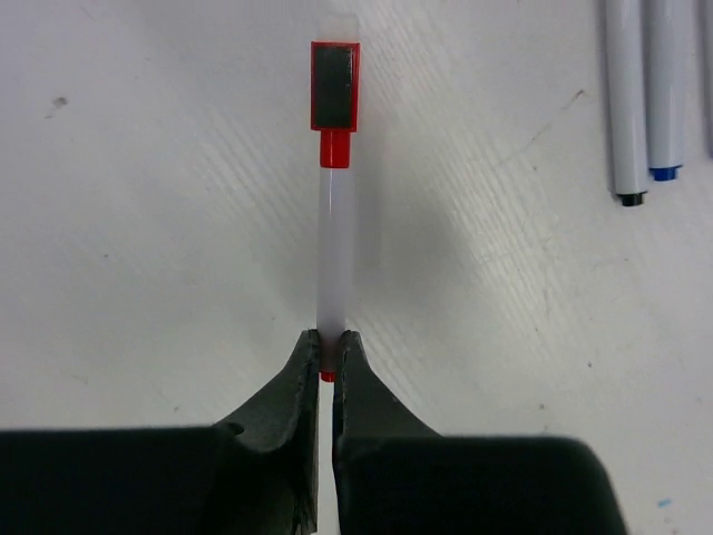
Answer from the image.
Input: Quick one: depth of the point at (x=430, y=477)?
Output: approximately 1.2 in
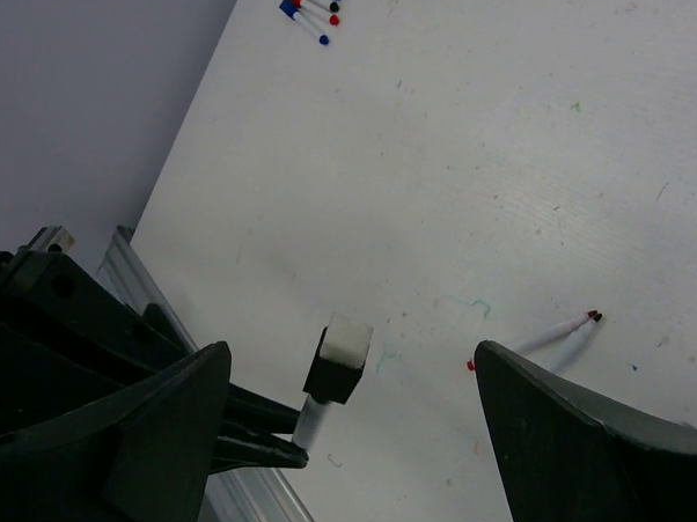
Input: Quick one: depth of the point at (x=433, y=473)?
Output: approximately 12.3 in
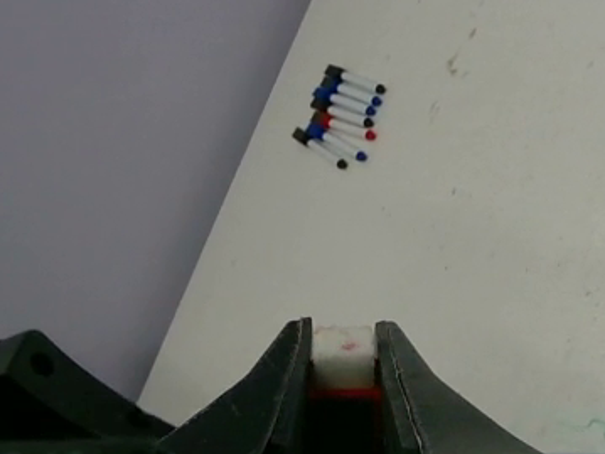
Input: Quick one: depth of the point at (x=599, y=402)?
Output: approximately 14.2 in
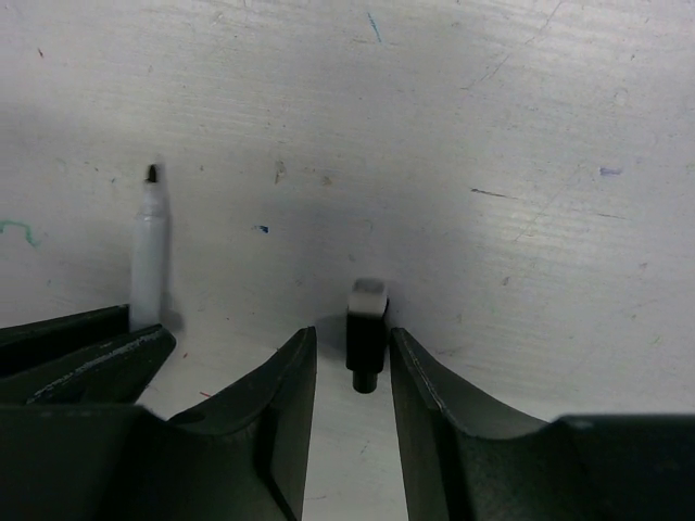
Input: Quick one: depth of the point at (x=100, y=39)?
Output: approximately 4.8 in
